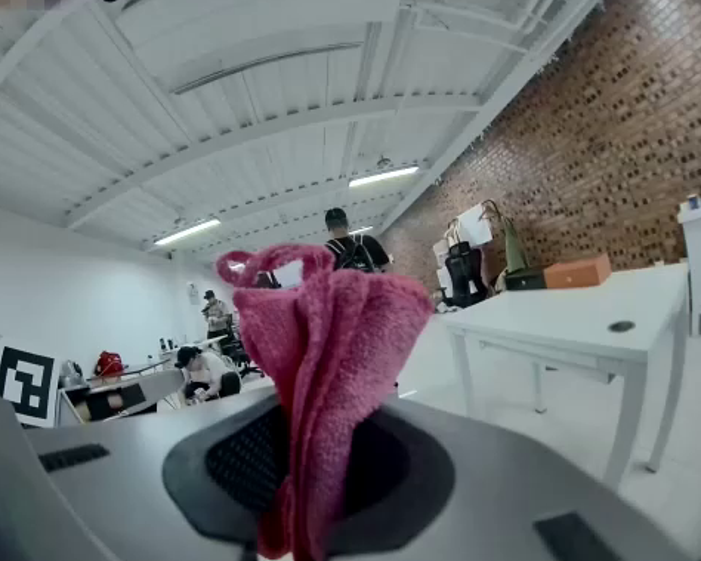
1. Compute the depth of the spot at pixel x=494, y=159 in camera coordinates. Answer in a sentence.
The spot at pixel x=494, y=159 appears at a camera distance of 2.6 meters.
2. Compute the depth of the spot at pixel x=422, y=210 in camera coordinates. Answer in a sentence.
The spot at pixel x=422, y=210 appears at a camera distance of 4.8 meters.
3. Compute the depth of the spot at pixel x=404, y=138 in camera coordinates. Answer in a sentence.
The spot at pixel x=404, y=138 appears at a camera distance of 3.1 meters.
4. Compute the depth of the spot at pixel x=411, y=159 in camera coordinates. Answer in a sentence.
The spot at pixel x=411, y=159 appears at a camera distance of 3.9 meters.
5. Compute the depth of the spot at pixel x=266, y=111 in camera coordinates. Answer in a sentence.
The spot at pixel x=266, y=111 appears at a camera distance of 1.8 meters.
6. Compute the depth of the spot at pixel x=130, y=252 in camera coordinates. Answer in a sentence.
The spot at pixel x=130, y=252 appears at a camera distance of 2.8 meters.
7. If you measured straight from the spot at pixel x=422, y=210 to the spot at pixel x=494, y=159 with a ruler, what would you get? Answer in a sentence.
The real-world distance between the spot at pixel x=422, y=210 and the spot at pixel x=494, y=159 is approximately 2.3 meters.
